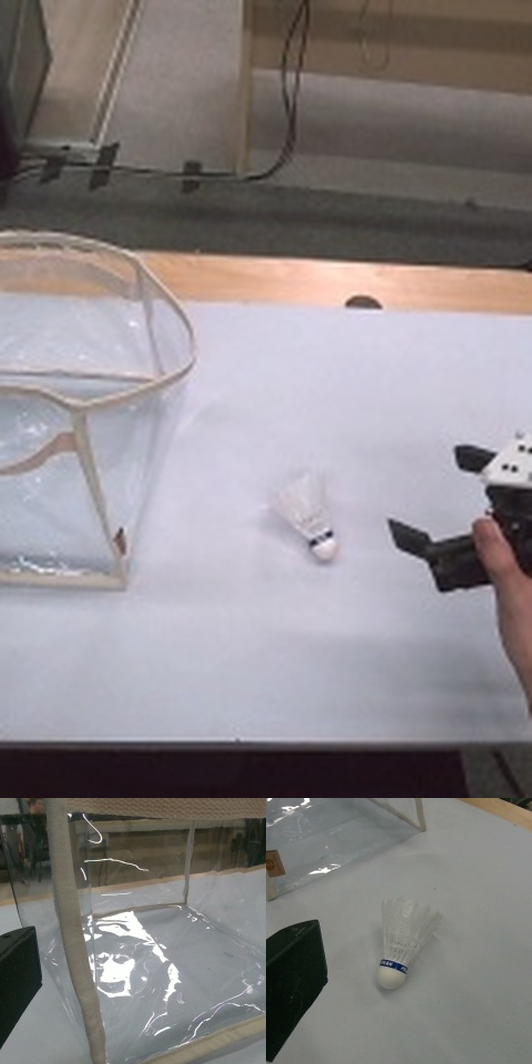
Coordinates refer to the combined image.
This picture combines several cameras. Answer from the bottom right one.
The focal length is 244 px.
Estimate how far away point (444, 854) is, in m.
0.352
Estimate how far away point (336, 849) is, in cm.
35.7
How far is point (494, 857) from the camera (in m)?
0.348
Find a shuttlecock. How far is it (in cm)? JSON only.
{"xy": [400, 945], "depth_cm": 22.8}
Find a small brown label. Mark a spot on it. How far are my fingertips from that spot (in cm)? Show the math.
Where the fingertips would meet: pixel (446, 946), depth ≈ 11.2 cm
Small brown label: pixel (269, 861), depth ≈ 27.1 cm
Forward = object depth − fingertip depth = 27.1 − 11.2 = 15.9 cm
Right of the fingertips ≈ -18.6 cm
Down from the fingertips ≈ -8.6 cm
Total distance = √(forward² + right² + down²) = √(15.9² + (-18.6)² + (-8.6)²) = 25.9 cm
